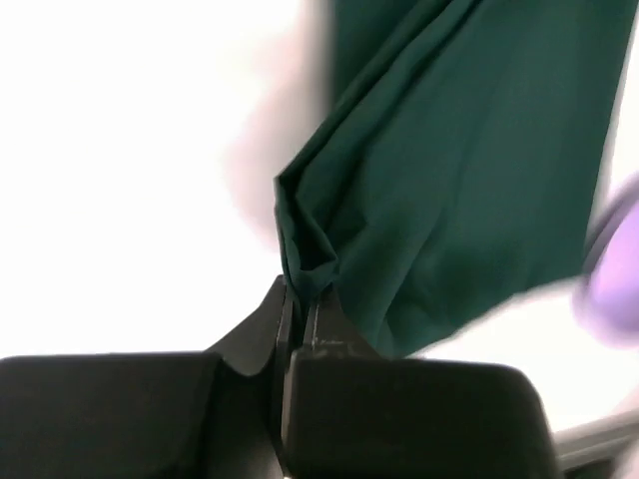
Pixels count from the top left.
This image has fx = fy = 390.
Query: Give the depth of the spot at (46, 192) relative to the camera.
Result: about 0.241 m
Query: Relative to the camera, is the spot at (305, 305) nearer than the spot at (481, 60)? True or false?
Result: true
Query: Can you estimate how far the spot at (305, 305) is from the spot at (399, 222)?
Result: about 0.194 m
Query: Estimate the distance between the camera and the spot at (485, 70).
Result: about 0.276 m
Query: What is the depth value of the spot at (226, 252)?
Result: about 0.292 m
